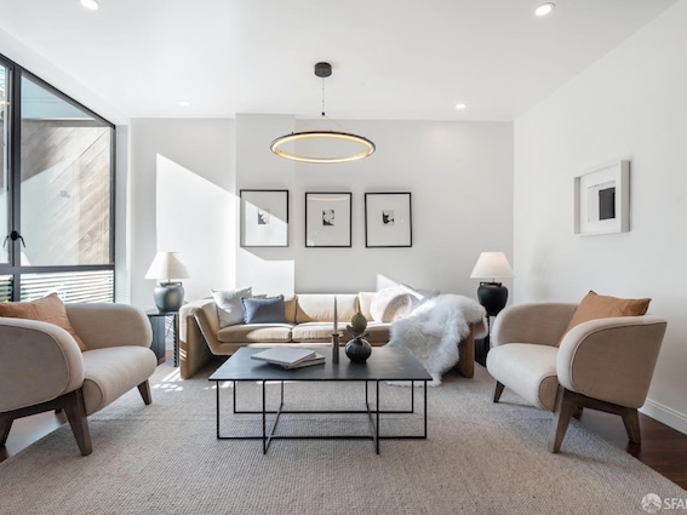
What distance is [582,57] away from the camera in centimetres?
305

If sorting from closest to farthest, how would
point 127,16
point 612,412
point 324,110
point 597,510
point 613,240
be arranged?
point 597,510
point 612,412
point 127,16
point 613,240
point 324,110

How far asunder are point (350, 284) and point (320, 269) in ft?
1.28

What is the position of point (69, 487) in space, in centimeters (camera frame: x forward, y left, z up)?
(167, 124, -104)

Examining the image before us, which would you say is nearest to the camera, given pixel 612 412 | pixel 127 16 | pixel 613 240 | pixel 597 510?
pixel 597 510

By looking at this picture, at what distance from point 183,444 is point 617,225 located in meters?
3.31

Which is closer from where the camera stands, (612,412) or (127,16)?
(612,412)

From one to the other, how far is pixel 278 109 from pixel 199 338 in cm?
251

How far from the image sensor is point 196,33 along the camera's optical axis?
2668mm

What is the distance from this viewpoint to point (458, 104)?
3.97 metres

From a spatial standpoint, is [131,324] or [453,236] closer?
[131,324]

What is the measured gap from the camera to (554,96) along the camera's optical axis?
372 centimetres

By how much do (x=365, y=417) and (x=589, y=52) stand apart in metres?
3.23

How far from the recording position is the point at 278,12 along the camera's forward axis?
8.06ft

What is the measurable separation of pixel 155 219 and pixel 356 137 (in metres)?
2.83

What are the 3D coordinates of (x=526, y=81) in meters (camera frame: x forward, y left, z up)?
(3.47, -1.68, 1.61)

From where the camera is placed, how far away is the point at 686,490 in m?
1.71

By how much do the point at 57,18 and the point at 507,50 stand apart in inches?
127

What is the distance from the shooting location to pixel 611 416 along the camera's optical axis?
251 centimetres

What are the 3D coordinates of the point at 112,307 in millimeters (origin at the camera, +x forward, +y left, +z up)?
(2602, 1630, -350)

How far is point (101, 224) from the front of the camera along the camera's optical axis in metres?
4.06

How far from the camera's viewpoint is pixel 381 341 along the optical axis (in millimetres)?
3383
